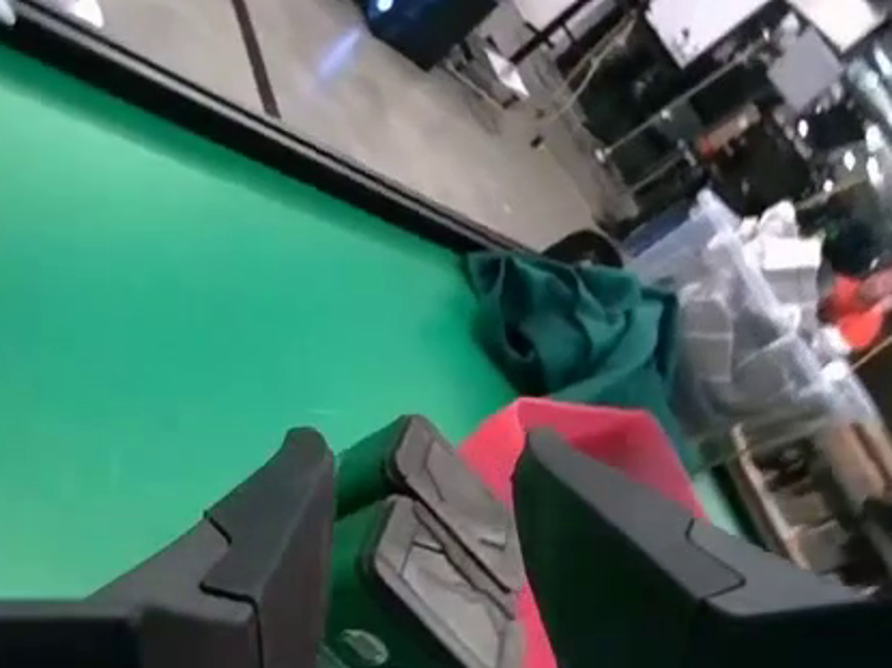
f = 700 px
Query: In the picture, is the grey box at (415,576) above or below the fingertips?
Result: below
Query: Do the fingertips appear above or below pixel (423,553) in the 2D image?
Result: above
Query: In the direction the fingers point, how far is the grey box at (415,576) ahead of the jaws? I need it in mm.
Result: 46 millimetres
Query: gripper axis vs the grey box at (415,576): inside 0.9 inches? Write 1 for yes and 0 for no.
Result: 0
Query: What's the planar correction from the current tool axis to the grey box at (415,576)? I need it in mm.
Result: right 4 millimetres / down 58 millimetres
